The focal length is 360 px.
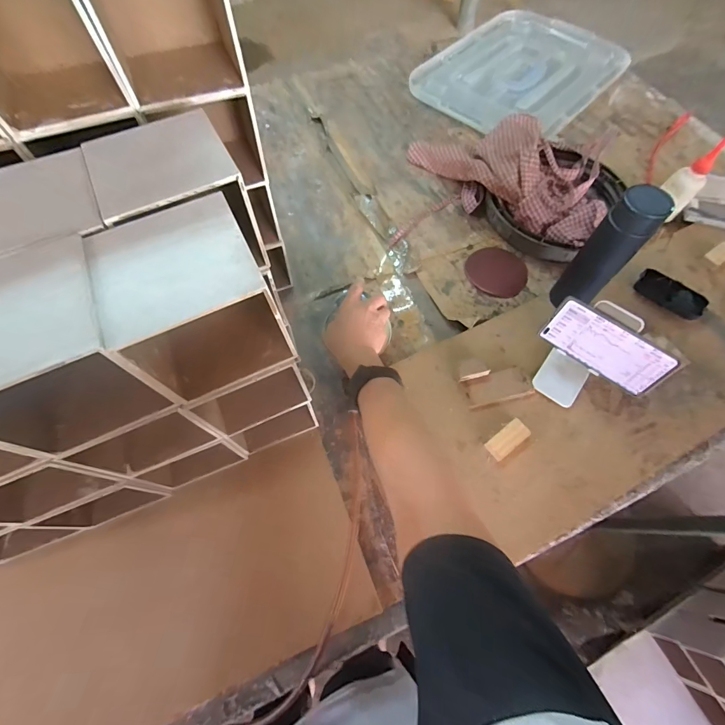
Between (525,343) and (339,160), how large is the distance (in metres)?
0.571

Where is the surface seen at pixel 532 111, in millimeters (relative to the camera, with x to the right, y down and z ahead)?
(425, -627, 892)

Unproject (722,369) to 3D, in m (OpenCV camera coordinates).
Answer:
(0.597, 0.011, 0.591)

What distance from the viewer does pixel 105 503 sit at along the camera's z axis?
1.609 ft

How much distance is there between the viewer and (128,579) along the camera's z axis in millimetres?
472

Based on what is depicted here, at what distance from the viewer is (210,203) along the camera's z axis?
28.6cm

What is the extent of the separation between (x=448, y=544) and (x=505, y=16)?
155.2 centimetres

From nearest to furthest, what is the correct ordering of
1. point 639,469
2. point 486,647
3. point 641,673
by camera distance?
point 486,647, point 639,469, point 641,673

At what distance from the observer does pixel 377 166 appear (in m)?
0.796

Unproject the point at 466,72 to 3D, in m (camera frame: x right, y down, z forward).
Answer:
(0.287, -0.802, 0.986)

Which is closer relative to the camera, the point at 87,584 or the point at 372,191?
the point at 87,584

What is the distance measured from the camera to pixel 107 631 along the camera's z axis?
0.449 m

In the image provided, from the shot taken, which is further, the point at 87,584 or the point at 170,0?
the point at 87,584

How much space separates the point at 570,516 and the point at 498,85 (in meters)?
1.058

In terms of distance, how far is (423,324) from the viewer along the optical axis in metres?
0.635

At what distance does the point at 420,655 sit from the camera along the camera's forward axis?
0.201 meters

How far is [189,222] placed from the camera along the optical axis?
275mm

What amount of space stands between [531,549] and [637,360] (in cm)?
29.5

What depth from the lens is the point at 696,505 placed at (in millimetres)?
1239

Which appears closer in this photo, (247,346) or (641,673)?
(247,346)

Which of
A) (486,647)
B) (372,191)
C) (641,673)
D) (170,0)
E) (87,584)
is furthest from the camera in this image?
(641,673)

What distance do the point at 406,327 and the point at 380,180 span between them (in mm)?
365

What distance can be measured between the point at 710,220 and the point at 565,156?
1.038 ft
